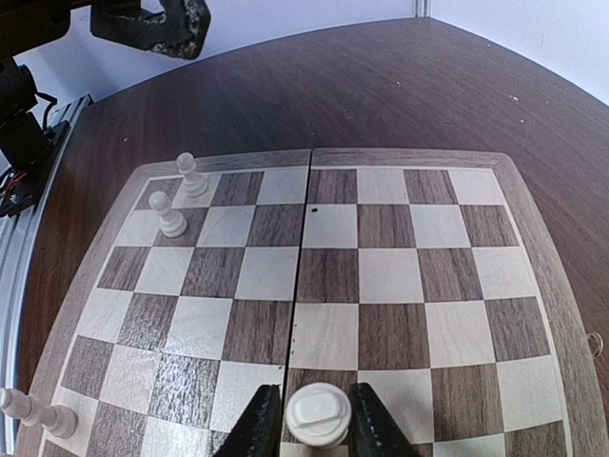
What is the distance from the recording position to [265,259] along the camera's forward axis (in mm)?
160

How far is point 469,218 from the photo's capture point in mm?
164

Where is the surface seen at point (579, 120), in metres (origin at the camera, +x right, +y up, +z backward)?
(0.315, 0.123, -0.271)

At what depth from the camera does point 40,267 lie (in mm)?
205

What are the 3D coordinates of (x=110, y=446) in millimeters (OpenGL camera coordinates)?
(-87, -96, -100)

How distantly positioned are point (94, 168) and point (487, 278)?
0.360 m

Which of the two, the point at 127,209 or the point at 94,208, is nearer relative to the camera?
the point at 127,209

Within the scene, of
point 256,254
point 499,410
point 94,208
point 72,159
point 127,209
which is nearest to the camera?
point 499,410

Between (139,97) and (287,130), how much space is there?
27.7 centimetres

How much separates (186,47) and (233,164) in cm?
14.6

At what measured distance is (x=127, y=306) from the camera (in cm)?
14.9

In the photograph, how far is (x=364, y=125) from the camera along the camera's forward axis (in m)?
0.277

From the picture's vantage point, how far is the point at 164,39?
2.92 inches

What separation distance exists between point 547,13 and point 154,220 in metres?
0.609

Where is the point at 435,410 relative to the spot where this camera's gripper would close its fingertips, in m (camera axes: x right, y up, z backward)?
(0.047, -0.017, -0.012)

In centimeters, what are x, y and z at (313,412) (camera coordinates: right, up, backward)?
(0.1, -4.2, -6.5)

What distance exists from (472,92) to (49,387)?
1.458 ft

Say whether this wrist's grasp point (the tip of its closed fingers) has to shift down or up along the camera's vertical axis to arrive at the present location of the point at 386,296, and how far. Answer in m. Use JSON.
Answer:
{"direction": "up", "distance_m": 0.023}

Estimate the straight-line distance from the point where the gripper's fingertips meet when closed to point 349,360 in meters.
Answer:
0.033

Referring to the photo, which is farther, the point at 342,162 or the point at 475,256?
the point at 342,162

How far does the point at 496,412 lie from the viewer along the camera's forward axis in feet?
0.322

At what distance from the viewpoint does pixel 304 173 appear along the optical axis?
0.201 meters

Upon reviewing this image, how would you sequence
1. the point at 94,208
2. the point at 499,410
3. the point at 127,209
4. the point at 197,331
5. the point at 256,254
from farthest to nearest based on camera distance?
1. the point at 94,208
2. the point at 127,209
3. the point at 256,254
4. the point at 197,331
5. the point at 499,410

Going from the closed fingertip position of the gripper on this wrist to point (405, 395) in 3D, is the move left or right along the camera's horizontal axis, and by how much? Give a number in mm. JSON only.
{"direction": "right", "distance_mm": 36}

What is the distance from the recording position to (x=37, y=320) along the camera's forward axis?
17.1 centimetres

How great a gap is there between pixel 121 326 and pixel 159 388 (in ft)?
0.140

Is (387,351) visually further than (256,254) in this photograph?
No
